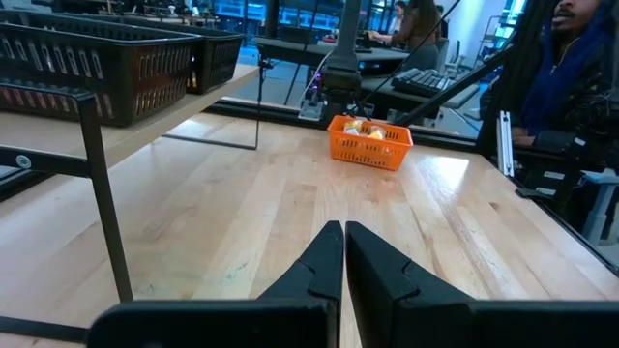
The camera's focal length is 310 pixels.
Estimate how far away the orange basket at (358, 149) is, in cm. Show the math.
Physical size ≈ 14.2 cm
Edge pixels: (329, 135), (407, 150)
Size in the image = sqrt((407 - 329)^2 + (150 - 135)^2) = 79 px
Distance from the camera = focal length * physical size / size in the image = 310 * 14.2 / 79 = 55.7 cm
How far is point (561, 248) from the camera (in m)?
0.416
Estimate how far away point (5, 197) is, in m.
0.363
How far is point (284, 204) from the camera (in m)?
0.433
